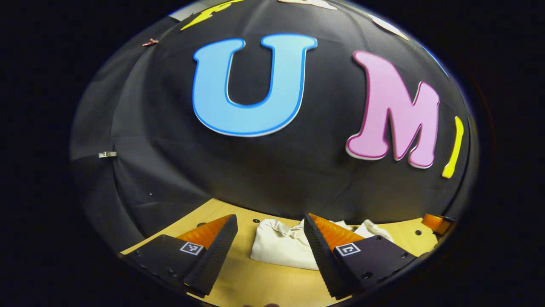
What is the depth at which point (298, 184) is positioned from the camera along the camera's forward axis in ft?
1.19

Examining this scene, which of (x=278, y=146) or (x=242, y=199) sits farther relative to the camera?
(x=242, y=199)

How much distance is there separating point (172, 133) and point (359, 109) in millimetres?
579

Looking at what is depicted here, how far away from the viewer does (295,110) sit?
0.894 ft

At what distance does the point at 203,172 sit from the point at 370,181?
53.9cm

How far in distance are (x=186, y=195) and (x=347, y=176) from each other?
64.3cm

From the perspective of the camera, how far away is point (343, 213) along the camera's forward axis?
1.211ft

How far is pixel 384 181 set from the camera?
27.7cm

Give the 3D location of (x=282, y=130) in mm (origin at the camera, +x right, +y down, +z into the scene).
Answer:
(23, -66, 301)

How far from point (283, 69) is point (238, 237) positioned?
53.6cm

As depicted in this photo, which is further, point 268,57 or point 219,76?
point 219,76

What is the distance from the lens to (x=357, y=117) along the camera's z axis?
245 millimetres

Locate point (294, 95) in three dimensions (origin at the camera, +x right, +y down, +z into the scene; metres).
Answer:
(0.047, -0.145, 0.260)

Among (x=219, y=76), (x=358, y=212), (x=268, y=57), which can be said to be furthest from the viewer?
(x=358, y=212)

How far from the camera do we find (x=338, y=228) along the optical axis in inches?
3.76

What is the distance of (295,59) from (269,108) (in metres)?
0.15

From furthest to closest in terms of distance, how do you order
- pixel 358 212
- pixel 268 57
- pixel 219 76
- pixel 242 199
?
1. pixel 242 199
2. pixel 358 212
3. pixel 219 76
4. pixel 268 57

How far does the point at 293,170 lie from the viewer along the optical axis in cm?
34.4

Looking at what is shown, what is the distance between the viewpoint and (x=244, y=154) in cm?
35.9

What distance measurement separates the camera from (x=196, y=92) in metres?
0.30

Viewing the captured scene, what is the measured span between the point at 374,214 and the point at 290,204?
31.0 cm

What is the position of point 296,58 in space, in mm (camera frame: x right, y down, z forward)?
(54, -247, 225)
